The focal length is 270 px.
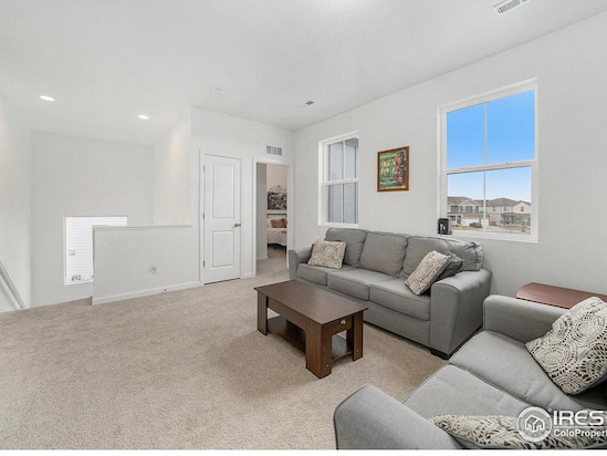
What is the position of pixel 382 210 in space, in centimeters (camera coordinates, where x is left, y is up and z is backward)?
(-110, 24, -379)

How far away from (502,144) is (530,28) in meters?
0.98

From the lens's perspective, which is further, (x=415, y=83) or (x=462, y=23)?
(x=415, y=83)

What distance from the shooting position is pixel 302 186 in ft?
16.9

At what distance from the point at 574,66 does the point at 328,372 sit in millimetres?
3192

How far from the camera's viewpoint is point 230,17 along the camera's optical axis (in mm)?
2140

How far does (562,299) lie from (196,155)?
14.7ft

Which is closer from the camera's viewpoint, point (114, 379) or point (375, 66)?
point (114, 379)

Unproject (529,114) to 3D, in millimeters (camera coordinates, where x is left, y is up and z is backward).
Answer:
(-2171, 1092, -2626)

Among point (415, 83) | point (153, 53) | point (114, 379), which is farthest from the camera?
point (415, 83)

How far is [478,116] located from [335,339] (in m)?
2.80

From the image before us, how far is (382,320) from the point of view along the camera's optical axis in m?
2.60

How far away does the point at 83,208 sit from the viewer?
5.55 metres

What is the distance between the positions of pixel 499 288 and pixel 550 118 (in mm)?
1633

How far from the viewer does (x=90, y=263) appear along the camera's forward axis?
5.90 meters

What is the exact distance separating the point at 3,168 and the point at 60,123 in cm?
147

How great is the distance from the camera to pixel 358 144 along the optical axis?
13.3 feet

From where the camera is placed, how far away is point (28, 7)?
201 cm

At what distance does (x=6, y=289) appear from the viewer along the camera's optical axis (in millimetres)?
3406

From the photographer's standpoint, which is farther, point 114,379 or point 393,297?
point 393,297

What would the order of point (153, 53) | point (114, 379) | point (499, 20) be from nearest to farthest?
point (114, 379) < point (499, 20) < point (153, 53)

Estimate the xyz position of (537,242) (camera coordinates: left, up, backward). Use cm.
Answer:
(-217, -14, -254)

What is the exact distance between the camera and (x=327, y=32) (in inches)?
92.2
